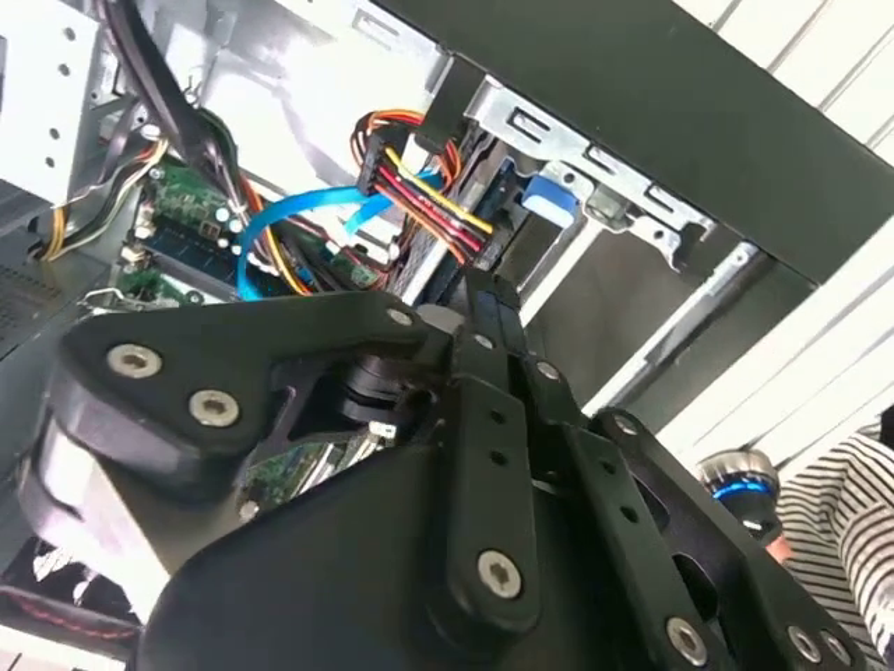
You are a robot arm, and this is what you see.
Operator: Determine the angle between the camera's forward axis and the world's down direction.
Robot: 32 deg.
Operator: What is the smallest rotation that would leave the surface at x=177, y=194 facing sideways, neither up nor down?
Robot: 89 deg.
